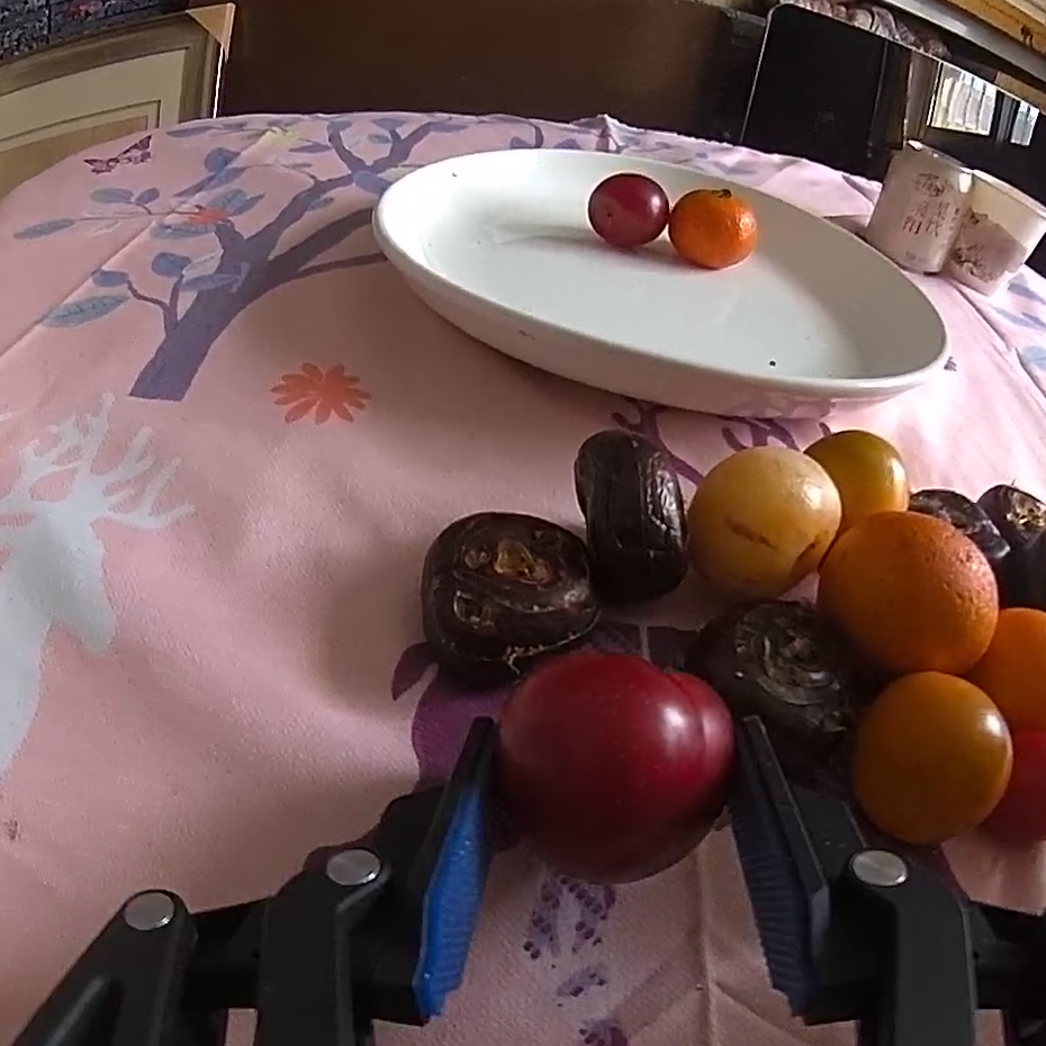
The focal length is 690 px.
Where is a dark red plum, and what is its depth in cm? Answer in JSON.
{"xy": [616, 766], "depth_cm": 9.7}
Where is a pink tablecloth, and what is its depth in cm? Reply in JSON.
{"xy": [60, 638], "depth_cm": 12.9}
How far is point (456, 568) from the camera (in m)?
0.150
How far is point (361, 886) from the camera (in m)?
0.071
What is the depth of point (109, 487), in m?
0.162
